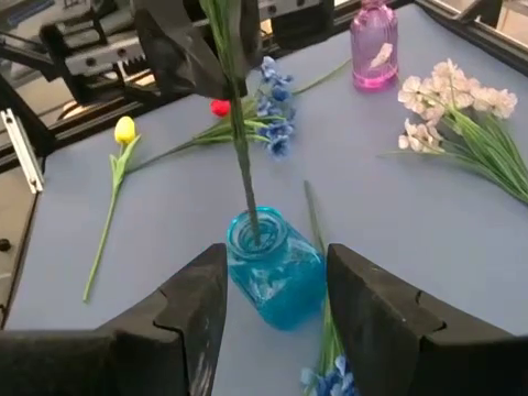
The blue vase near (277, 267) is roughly 6.5 centimeters across.
